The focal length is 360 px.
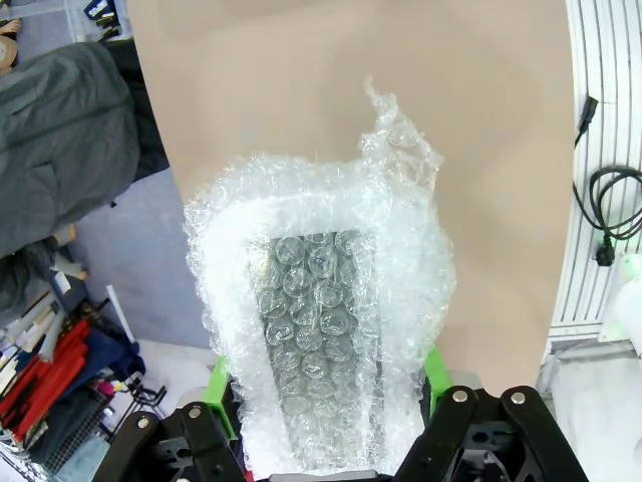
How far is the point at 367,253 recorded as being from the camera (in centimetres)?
10.3

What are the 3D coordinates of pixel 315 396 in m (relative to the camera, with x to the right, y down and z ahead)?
(-0.003, 0.053, 0.122)

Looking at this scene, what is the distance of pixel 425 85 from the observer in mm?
399

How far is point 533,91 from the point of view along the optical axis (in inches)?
14.29

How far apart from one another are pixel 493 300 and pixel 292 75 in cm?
44.2

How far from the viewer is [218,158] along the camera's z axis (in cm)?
52.3

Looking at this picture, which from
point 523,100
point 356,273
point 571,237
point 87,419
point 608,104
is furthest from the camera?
point 87,419

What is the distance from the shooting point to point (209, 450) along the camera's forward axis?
0.282 feet

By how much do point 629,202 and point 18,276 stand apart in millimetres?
1068

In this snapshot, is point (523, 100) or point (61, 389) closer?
point (523, 100)

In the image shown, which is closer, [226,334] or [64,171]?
[226,334]

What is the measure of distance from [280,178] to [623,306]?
777mm

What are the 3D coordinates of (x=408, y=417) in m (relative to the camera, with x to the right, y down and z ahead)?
(0.032, 0.064, 0.124)

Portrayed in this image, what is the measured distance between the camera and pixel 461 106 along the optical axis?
0.400m

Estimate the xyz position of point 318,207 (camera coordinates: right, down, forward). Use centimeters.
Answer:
(-0.1, -1.1, 10.1)

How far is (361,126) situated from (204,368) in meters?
2.530

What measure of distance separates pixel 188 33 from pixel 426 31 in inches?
12.67

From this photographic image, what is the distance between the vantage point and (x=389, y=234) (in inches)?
3.99

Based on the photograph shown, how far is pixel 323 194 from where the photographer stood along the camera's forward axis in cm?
10.0

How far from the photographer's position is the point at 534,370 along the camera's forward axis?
580 mm

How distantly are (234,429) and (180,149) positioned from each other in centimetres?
51.0

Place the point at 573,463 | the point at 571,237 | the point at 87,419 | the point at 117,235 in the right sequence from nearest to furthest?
the point at 573,463
the point at 571,237
the point at 117,235
the point at 87,419

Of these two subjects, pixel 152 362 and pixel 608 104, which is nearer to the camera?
pixel 608 104
